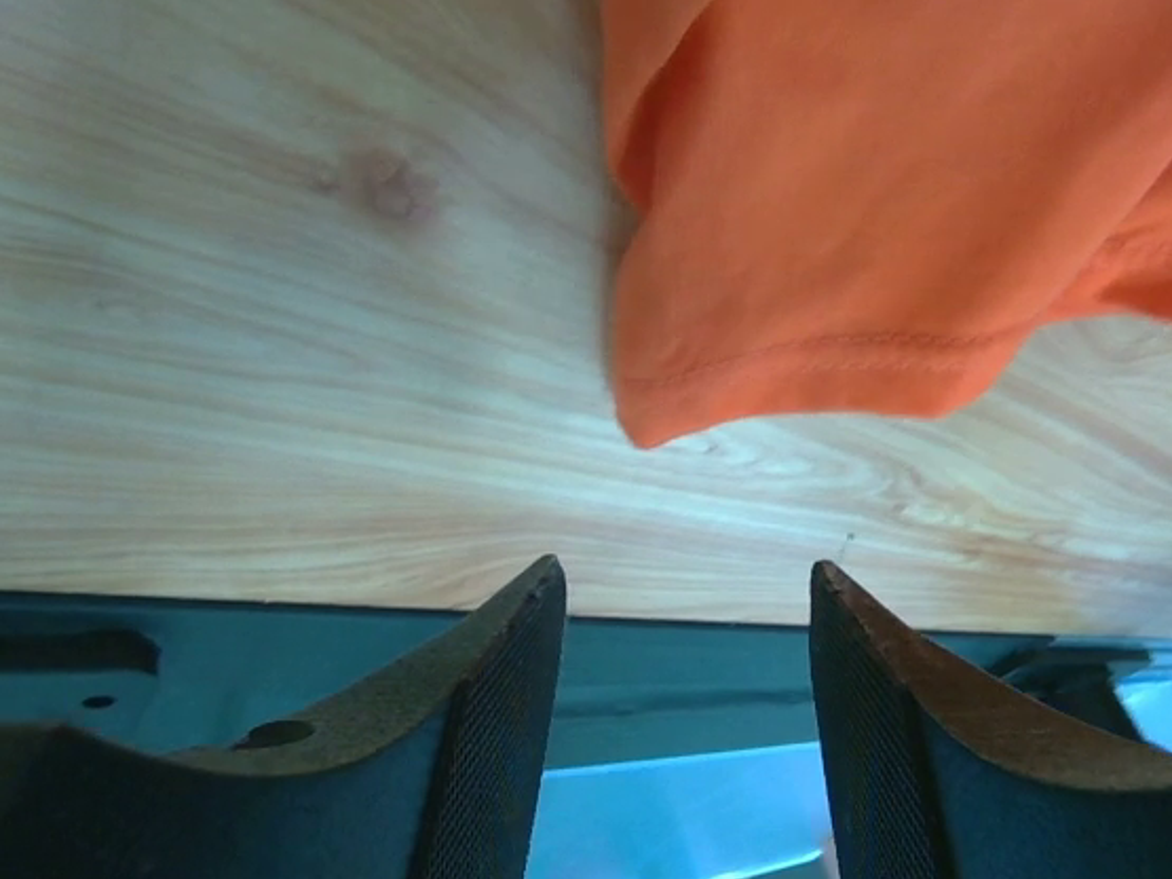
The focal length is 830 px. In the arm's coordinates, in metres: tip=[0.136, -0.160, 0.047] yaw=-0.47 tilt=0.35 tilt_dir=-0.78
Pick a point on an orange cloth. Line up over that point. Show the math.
Orange cloth: pixel (894, 159)
Where the gripper would land: (626, 421)
Error right in the picture ≈ 0.048 m
Error up in the picture ≈ 0.051 m
Picture right, in the arm's axes = (cos(yaw), sin(yaw)) = (cos(-0.47), sin(-0.47)) = (0.892, -0.453)
Picture up, in the arm's axes = (-sin(yaw), cos(yaw)) = (0.453, 0.892)
Move = error right × picture right + error up × picture up = 0.048 × (0.892, -0.453) + 0.051 × (0.453, 0.892) = (0.066, 0.024) m
Target = tip + move = (0.136, -0.160) + (0.066, 0.024) = (0.202, -0.136) m
Length of the move = √(0.066² + 0.024²) = 0.070 m
Lined up already (within 0.02 m)? 0.070 ≥ 0.02, so no
